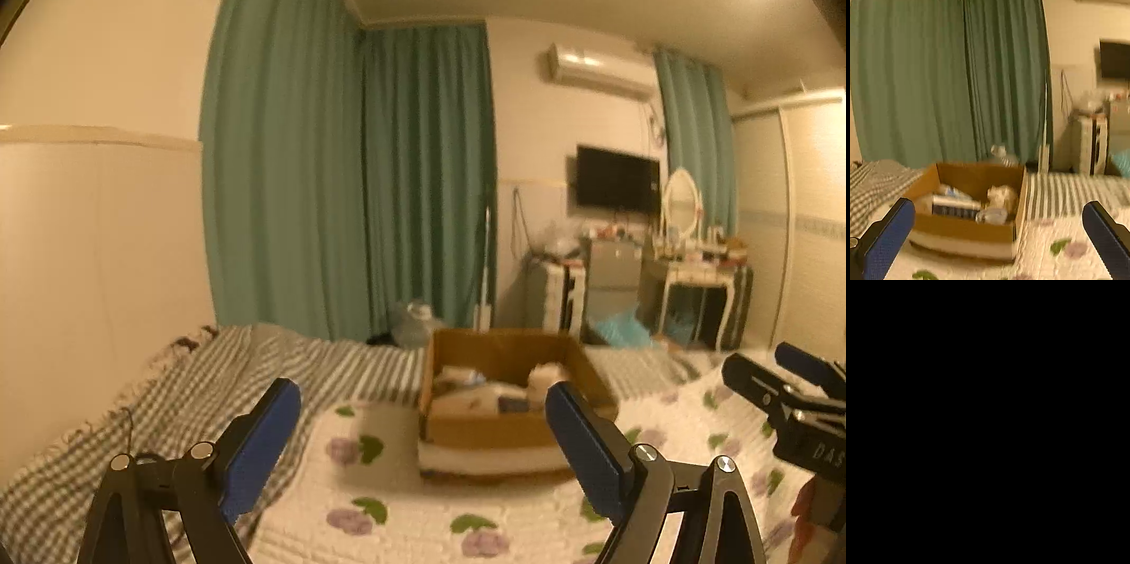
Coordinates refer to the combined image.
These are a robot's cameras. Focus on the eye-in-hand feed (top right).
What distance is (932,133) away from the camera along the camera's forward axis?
156.8cm

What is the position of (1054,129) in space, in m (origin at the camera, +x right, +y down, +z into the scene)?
(0.715, -0.116, 2.146)

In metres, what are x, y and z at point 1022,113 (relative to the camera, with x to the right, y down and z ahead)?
(0.357, -0.300, 2.230)

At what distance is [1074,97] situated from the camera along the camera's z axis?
199.8 cm

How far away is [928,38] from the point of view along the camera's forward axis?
146.7 centimetres

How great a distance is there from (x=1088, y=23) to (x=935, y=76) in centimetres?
169.4

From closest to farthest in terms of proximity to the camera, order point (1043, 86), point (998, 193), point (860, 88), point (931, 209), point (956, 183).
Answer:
point (931, 209)
point (998, 193)
point (956, 183)
point (860, 88)
point (1043, 86)

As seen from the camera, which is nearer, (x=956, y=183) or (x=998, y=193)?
(x=998, y=193)

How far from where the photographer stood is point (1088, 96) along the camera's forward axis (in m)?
1.840

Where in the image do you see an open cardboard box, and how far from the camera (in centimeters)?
[967,227], 28.3 centimeters

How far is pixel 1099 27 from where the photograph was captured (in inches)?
67.39

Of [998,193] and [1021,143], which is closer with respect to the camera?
[998,193]

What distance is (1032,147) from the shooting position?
230.7 centimetres

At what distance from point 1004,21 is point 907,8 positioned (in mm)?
1249

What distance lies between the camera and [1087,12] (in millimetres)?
1712

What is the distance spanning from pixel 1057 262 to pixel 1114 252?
0.950 ft

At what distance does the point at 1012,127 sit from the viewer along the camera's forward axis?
232.0 centimetres

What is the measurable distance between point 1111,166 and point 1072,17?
1618 millimetres
